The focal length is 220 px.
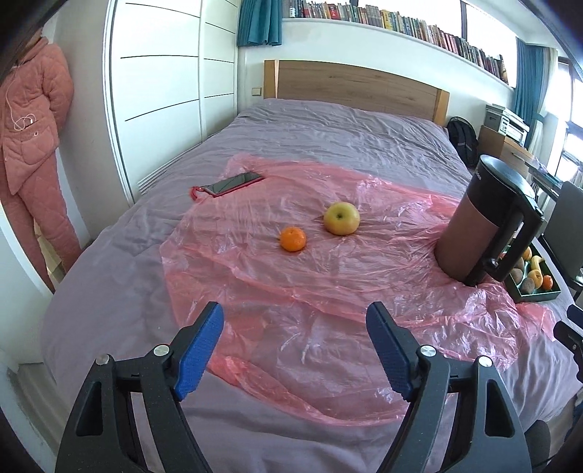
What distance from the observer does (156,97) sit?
0.73 metres

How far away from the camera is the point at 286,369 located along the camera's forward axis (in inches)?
8.85

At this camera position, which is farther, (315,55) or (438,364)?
(315,55)

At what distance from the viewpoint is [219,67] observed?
116.8cm

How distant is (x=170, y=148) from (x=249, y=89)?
108.1cm

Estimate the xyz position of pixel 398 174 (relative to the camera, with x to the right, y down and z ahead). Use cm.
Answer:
(36.5, -24.6, 68.0)

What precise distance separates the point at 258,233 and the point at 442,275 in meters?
0.36

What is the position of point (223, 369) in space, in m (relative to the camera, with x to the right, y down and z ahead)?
(-0.077, 0.139, 0.215)

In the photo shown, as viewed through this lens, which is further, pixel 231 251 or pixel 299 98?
pixel 299 98

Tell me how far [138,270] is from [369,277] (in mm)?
397

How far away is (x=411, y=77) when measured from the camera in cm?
122.9

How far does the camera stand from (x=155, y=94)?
709mm

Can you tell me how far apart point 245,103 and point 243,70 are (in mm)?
324

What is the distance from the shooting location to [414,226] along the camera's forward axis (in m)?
0.44

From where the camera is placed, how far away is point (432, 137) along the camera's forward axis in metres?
1.17

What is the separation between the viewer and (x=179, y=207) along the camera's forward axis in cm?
47.3

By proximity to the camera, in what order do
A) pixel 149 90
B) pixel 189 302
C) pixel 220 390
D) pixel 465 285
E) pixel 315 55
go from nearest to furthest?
pixel 220 390, pixel 189 302, pixel 465 285, pixel 149 90, pixel 315 55
